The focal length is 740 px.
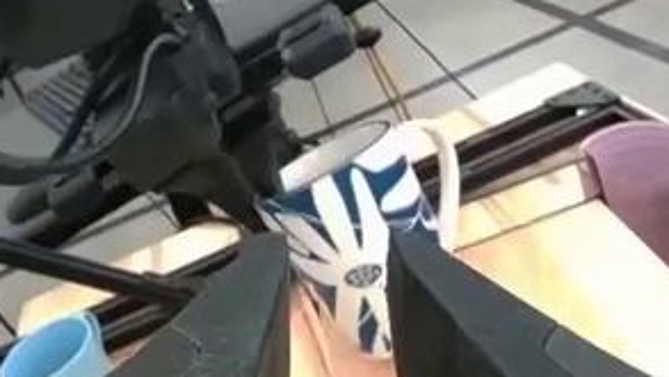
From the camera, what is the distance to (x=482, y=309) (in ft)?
0.27

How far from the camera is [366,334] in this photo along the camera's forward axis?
0.41 meters

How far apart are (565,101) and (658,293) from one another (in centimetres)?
46.2

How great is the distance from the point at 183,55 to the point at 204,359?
282 millimetres

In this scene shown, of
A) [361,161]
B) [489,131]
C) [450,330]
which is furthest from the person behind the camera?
[489,131]

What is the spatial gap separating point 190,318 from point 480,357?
0.03 metres

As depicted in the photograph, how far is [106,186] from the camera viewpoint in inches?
14.95

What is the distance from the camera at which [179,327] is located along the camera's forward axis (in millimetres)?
74

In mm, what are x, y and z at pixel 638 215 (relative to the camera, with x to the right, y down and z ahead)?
(234, 20, 596)

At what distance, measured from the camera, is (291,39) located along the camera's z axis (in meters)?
0.36

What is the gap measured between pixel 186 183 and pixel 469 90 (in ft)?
8.34

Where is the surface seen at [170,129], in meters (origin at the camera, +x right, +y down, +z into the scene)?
(-0.073, -0.027, 0.322)

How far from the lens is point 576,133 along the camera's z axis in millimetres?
804

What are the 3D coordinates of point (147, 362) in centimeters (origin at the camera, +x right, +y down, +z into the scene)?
(-1.7, 1.6, 6.7)

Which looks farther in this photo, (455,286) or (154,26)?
(154,26)

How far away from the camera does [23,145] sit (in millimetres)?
1230

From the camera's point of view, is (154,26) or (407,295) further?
(154,26)

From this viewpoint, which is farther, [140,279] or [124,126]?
[140,279]

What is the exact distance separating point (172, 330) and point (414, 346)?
0.122 feet

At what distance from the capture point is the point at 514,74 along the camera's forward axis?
9.204 ft

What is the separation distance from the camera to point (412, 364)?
0.330 ft

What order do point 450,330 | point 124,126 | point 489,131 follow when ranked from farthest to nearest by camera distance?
1. point 489,131
2. point 124,126
3. point 450,330
